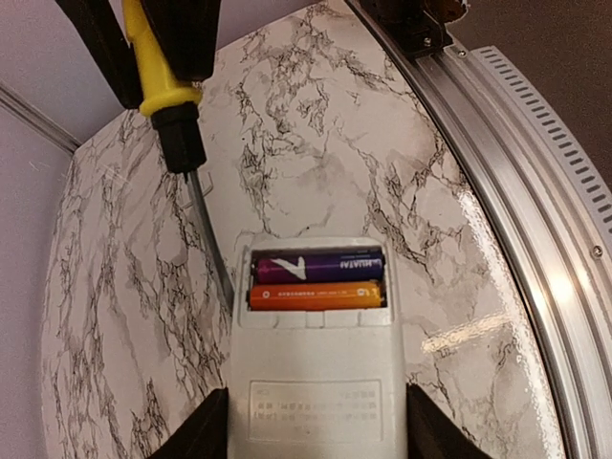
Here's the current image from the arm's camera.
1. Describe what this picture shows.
A white handheld device with its battery compartment open is held over a marble-patterned surface, with a yellow-handled tool nearby and a metal strip along the right side.
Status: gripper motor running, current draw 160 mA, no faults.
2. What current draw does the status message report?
The reported current draw is 160 mA.
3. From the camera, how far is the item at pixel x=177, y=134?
8.1 centimetres
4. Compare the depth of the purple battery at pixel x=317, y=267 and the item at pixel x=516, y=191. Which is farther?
the item at pixel x=516, y=191
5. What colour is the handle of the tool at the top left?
The handle is yellow with a black part at its lower end.
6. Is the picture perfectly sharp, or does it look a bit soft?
It looks a bit soft and grainy.
